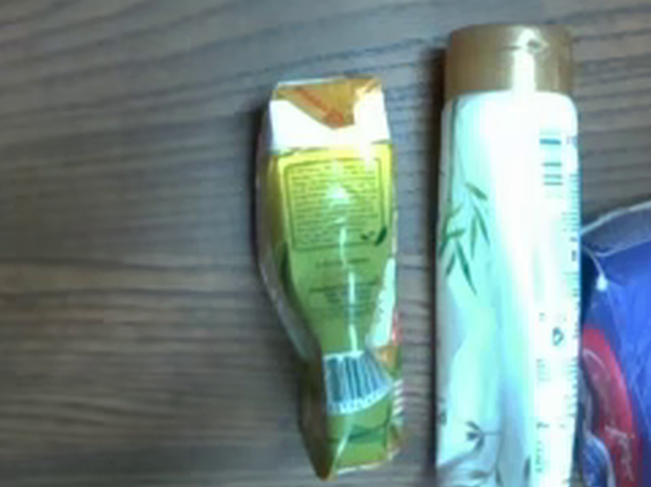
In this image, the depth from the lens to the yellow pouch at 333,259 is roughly 289 mm.
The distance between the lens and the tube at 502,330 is 308 mm.
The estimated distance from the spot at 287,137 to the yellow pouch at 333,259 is 43 mm.
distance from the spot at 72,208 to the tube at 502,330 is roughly 164 mm
